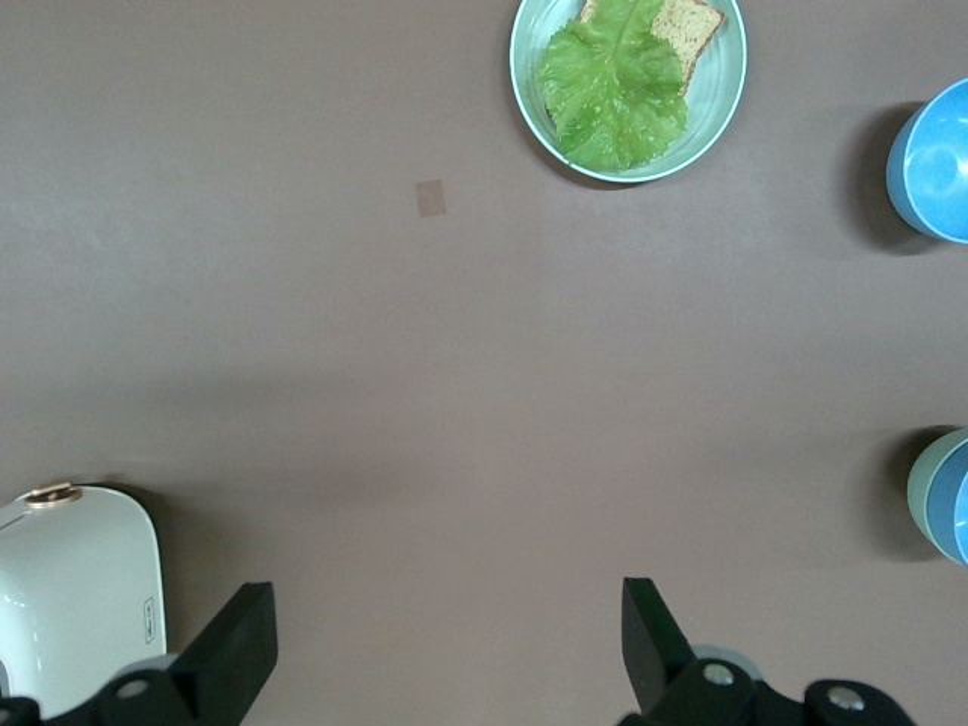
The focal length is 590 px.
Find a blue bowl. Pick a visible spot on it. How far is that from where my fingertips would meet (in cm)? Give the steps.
Where the fingertips would meet: at (451, 591), depth: about 16.4 cm
Blue bowl: at (943, 521), depth: about 50.1 cm
Forward = object depth - fingertip depth = 50.1 - 16.4 = 33.7 cm
Right of the fingertips: about 40.2 cm
Down from the fingertips: about 6.8 cm
Total distance = sqrt(forward^2 + right^2 + down^2) = sqrt(33.7^2 + 40.2^2 + 6.8^2) = 52.9 cm
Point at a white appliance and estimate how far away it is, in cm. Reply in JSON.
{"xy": [82, 604], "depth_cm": 44.3}
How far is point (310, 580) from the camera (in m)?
0.57
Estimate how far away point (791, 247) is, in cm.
53.4
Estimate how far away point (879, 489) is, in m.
0.57
